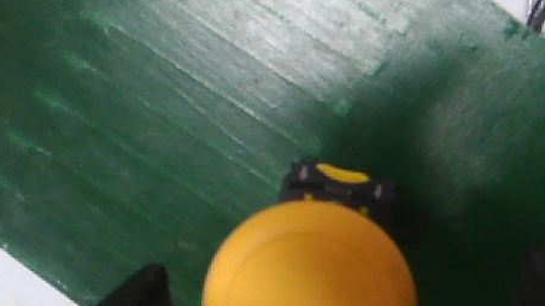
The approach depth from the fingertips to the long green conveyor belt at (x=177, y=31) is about 8.0 cm.
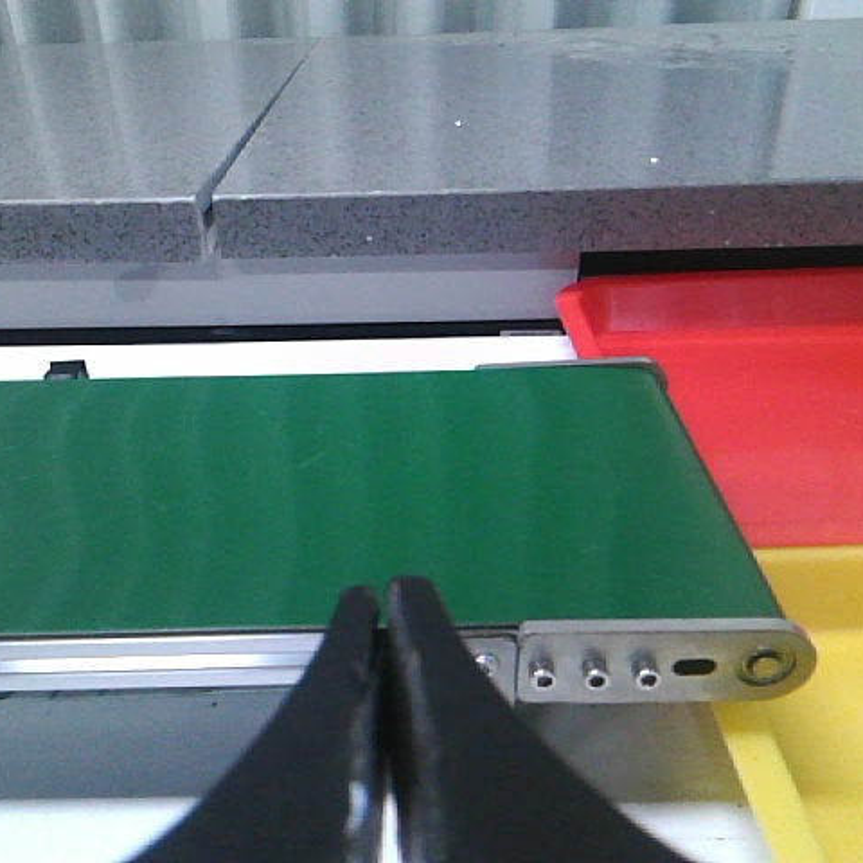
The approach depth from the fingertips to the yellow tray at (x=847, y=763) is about 13.1 cm.
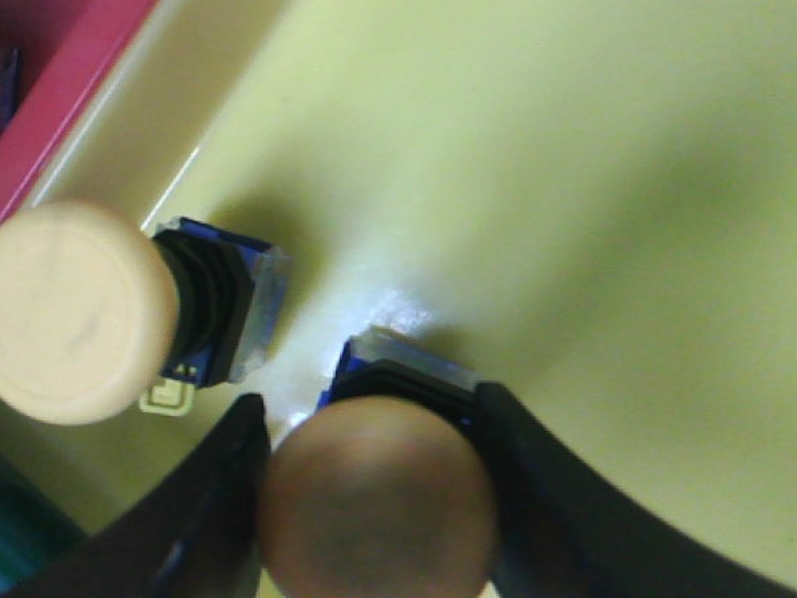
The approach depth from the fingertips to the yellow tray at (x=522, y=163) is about 7.4 cm.
